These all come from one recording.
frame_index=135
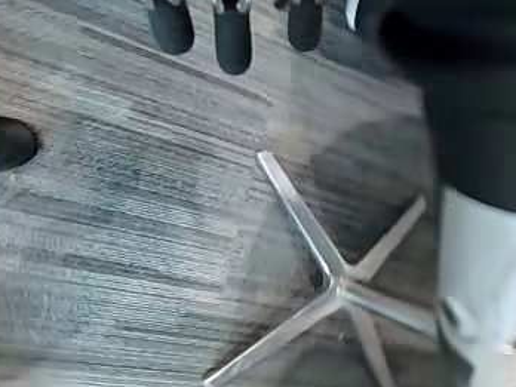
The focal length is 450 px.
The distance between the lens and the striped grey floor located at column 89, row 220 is 56.5 cm.
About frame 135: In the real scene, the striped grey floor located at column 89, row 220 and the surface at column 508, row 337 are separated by 55.1 cm, point to point.
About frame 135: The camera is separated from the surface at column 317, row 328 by 70.2 cm.
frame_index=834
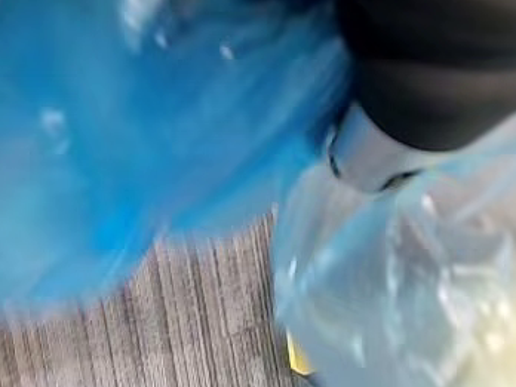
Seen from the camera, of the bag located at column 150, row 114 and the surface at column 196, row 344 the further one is the surface at column 196, row 344.
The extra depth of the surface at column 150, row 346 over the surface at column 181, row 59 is 56.1 cm.
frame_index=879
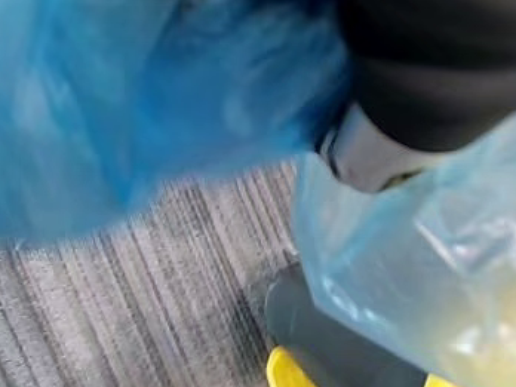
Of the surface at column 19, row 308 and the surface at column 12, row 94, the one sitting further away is the surface at column 19, row 308.
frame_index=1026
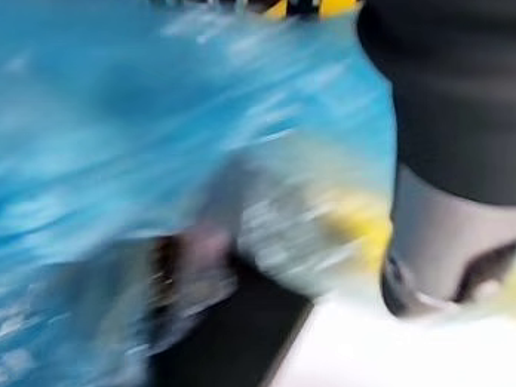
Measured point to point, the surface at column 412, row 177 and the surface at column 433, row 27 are 3.0 cm apart.
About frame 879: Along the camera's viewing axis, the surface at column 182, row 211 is 59.6 cm out.
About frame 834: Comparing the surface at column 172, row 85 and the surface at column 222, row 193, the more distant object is the surface at column 222, row 193.
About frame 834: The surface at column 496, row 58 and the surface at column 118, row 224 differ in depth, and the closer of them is the surface at column 496, row 58.
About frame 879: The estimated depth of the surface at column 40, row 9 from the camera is 7.7 cm.
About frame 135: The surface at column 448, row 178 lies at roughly 6.2 cm from the camera.
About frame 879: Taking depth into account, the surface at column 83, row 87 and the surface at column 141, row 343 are 55.5 cm apart.
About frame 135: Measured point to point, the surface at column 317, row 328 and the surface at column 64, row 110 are 47.1 cm apart.
